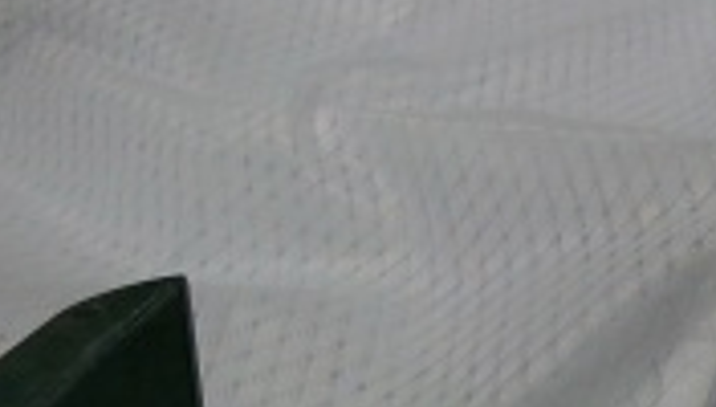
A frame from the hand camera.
**As seen in the photo, which lies farther from the camera: the surface at (372,282) or the surface at (111,384)?
(1) the surface at (372,282)
(2) the surface at (111,384)**
(1) the surface at (372,282)

**dist the surface at (303,307) to the surface at (372,282)?**
1.7 cm

**which is deeper the surface at (604,95) or the surface at (416,278)
(1) the surface at (604,95)
(2) the surface at (416,278)**
(1) the surface at (604,95)

**The surface at (416,278) from the surface at (111,384), distance?
(1) 6.6 cm
(2) 3.3 cm
(3) 26.0 cm
(4) 13.1 cm**
(4) 13.1 cm

**how far away is the surface at (441,209) from the camera in this shot
(1) 43.8 cm
(2) 21.3 cm**
(2) 21.3 cm

**At what distance from the camera does the surface at (189,234) appear?
(1) 2.7 cm
(2) 22.7 cm
(3) 5.5 cm
(4) 11.2 cm**
(2) 22.7 cm

**How far away from the viewer does the surface at (303,307) sit?
(1) 20.4 cm
(2) 74.5 cm
(3) 39.0 cm
(4) 142.3 cm**
(1) 20.4 cm

